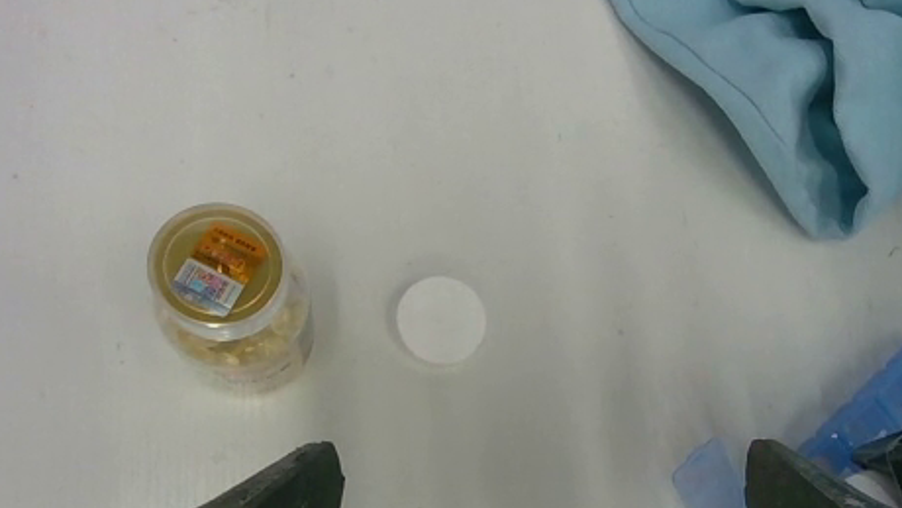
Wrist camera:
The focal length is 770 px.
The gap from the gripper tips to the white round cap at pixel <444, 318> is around 8 inches.
